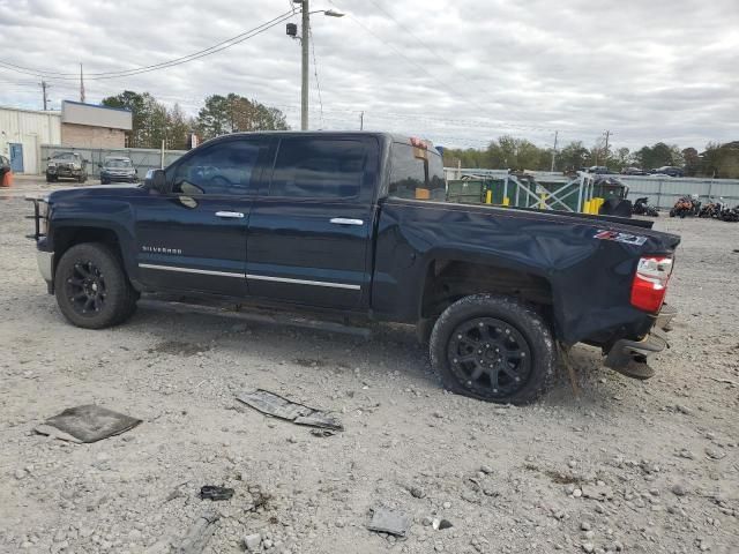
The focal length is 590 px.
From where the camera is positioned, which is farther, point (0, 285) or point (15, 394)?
point (0, 285)

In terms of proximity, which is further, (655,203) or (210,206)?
(655,203)

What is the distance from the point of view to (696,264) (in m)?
11.7

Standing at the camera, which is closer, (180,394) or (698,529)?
(698,529)

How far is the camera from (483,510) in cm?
289

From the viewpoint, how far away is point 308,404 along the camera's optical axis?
4.06 m

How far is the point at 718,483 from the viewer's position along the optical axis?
3230 mm

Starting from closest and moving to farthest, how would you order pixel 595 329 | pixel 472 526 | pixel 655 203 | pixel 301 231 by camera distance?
pixel 472 526 < pixel 595 329 < pixel 301 231 < pixel 655 203

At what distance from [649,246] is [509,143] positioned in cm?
7216

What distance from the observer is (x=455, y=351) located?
4.22 m

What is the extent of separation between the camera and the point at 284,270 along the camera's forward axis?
185 inches

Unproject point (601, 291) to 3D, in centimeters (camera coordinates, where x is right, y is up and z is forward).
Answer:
(150, -9, 379)

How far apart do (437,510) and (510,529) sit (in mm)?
356

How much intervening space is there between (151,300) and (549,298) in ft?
11.5

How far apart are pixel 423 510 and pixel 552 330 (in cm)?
188

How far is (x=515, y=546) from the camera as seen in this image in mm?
2629

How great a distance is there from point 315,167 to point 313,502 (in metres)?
2.68

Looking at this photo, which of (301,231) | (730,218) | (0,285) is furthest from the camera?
(730,218)

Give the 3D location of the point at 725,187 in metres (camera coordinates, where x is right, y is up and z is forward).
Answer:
(21.74, 5.46, 35.81)

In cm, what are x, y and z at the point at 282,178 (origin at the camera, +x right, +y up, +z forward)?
(-71, 80, 477)

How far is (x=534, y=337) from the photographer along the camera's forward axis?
3.94 meters

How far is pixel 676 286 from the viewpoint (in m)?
8.91

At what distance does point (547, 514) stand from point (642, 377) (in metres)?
1.48
